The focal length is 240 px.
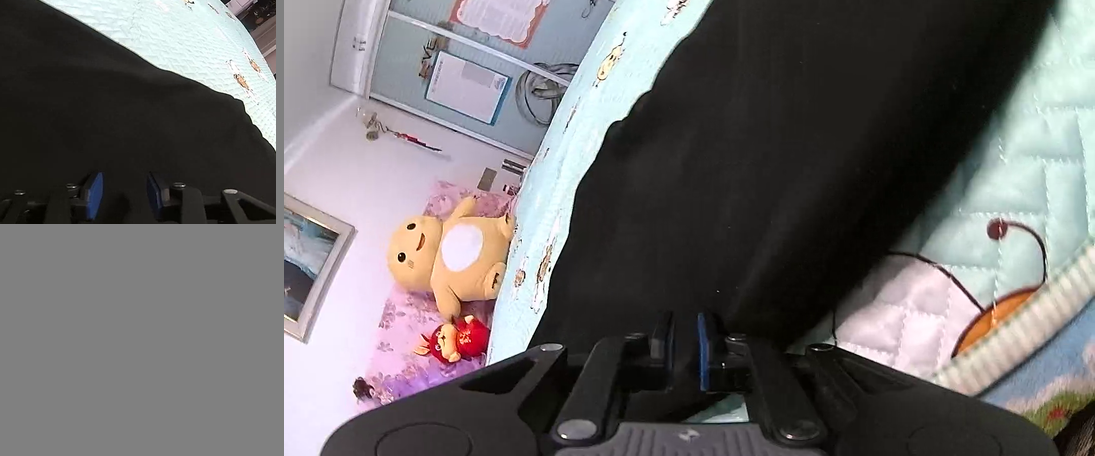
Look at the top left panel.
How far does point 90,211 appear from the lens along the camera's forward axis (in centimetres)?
9.0

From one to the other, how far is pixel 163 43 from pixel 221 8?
1000 millimetres

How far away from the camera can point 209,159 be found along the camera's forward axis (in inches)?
9.35

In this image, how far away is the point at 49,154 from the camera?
13.8 centimetres

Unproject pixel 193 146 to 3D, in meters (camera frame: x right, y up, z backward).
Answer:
(0.056, -0.034, -0.231)

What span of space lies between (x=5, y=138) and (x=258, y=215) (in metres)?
0.135

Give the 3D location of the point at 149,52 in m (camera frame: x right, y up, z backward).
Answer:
(0.016, 0.083, -0.325)

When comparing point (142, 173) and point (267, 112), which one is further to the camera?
point (267, 112)

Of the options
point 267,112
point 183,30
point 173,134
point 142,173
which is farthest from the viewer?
point 267,112

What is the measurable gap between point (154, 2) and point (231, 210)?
19.05 inches

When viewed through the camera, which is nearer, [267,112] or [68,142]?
[68,142]

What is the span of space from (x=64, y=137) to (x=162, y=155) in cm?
8.6

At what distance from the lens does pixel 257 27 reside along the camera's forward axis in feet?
9.545

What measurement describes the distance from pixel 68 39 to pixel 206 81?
0.274m

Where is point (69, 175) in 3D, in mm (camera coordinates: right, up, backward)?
(-42, -40, -139)

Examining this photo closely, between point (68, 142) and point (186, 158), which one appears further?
point (186, 158)

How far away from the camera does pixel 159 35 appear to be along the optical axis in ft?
1.282

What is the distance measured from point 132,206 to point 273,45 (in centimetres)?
287.7

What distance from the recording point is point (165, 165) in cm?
19.5

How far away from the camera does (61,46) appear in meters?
0.199

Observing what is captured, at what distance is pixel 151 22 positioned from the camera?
399mm

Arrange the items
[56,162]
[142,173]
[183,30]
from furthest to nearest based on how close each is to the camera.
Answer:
1. [183,30]
2. [142,173]
3. [56,162]

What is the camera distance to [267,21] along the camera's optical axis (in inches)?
108.45
